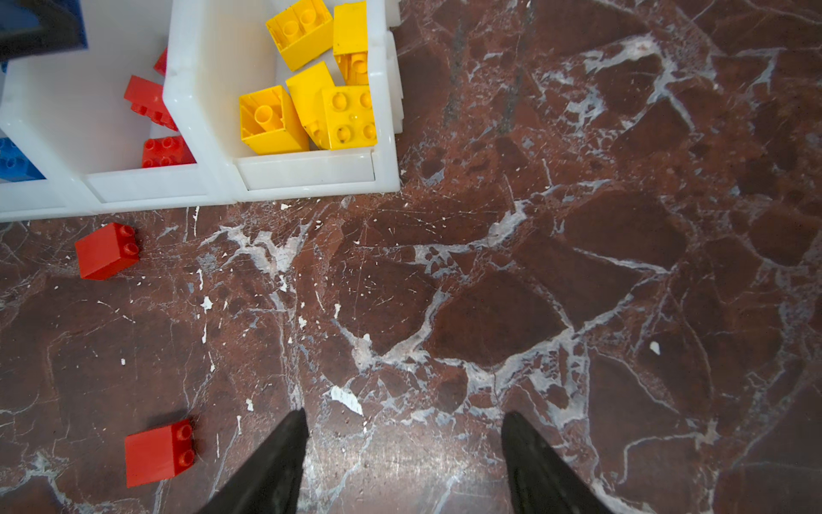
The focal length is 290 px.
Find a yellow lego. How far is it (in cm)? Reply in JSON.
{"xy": [272, 132], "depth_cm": 19.2}
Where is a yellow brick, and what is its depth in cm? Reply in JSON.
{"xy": [346, 102], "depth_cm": 16.9}
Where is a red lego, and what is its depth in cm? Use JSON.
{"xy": [107, 249], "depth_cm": 23.5}
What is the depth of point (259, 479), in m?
0.07
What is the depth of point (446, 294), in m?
0.20
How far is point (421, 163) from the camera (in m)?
0.22
